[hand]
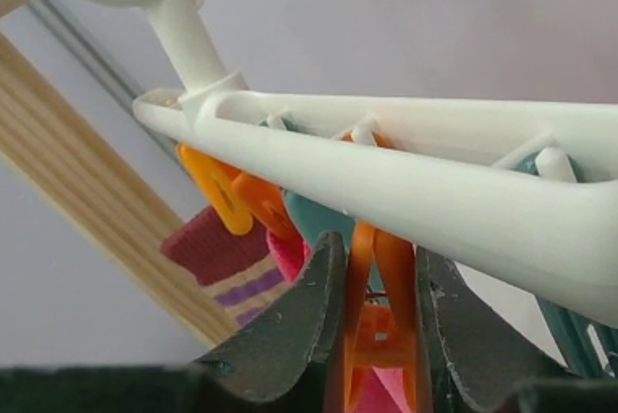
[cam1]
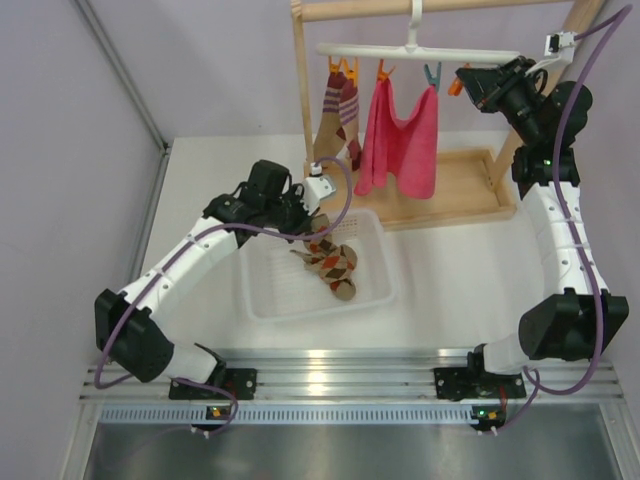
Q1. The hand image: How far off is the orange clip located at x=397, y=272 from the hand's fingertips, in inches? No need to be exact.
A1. Approx. 1 inch.

